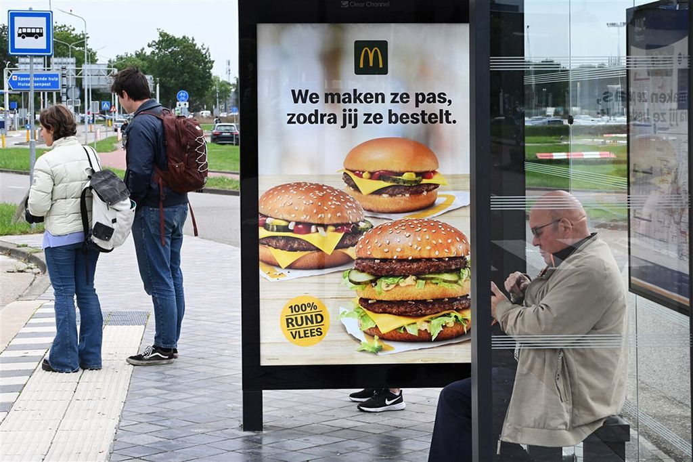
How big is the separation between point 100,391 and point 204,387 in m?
0.68

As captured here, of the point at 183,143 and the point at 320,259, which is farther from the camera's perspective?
the point at 183,143

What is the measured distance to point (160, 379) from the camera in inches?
263

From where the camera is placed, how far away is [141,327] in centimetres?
852

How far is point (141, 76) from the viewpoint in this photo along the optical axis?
22.7ft

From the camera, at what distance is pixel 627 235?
10.7 feet

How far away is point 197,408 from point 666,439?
339 cm

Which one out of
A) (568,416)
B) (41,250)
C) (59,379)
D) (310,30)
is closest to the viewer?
(568,416)

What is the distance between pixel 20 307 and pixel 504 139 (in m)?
7.42

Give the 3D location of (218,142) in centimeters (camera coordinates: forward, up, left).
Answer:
(5691, 524, 760)

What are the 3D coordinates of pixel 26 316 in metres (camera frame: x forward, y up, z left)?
(9.03, -0.81, 3.01)

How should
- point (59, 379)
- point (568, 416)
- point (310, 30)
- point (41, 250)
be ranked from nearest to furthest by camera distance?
point (568, 416) < point (310, 30) < point (59, 379) < point (41, 250)

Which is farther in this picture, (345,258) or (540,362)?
(345,258)

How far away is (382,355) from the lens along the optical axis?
5203 millimetres

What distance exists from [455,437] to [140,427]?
2334 millimetres

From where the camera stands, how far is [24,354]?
7.38m

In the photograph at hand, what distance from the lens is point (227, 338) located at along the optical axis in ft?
26.7

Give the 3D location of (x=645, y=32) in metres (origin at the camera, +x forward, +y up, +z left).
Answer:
(3.20, 0.66, -0.99)

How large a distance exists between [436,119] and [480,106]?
1998 millimetres

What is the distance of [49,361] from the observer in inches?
270

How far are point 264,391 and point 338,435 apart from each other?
3.85 ft

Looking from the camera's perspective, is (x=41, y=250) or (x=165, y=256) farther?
(x=41, y=250)

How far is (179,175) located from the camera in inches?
263
